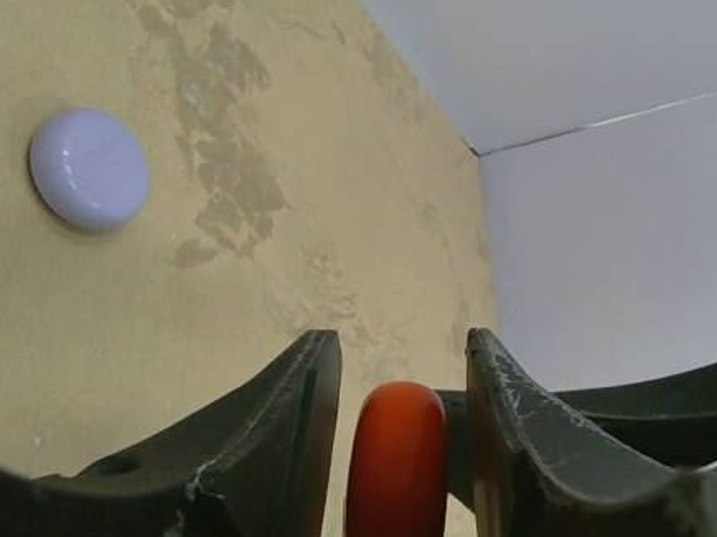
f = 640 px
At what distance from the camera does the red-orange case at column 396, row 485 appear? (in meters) ~0.129 meters
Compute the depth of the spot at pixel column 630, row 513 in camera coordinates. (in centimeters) ~3.9 centimeters
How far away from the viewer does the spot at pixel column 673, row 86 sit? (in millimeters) ~805 millimeters
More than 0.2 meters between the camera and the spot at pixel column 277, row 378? Nope
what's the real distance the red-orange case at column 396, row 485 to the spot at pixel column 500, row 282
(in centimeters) ~77.6 centimeters
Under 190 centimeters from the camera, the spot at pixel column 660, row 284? Yep
